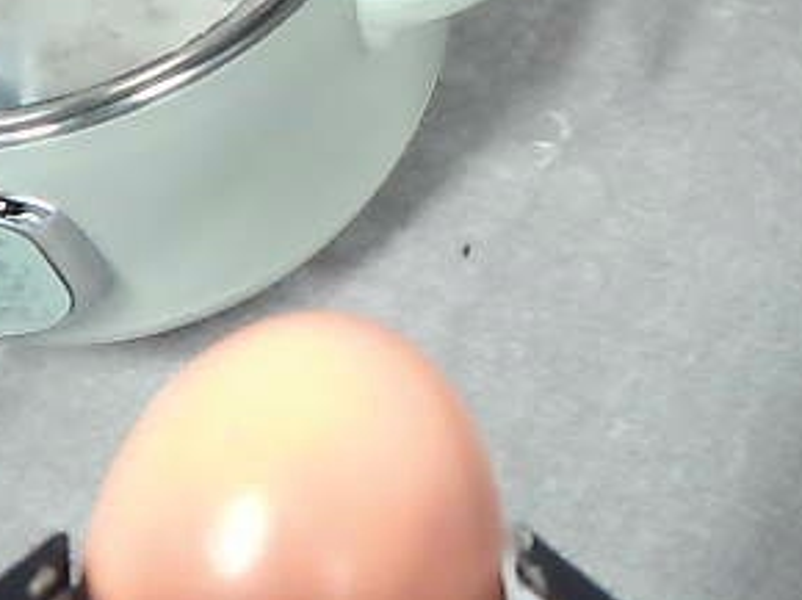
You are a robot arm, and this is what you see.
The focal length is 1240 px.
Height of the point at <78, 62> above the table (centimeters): 2.9
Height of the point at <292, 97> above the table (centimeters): 10.8
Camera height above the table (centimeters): 37.8
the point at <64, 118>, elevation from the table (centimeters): 13.5
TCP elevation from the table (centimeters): 24.6
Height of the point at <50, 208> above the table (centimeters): 10.9
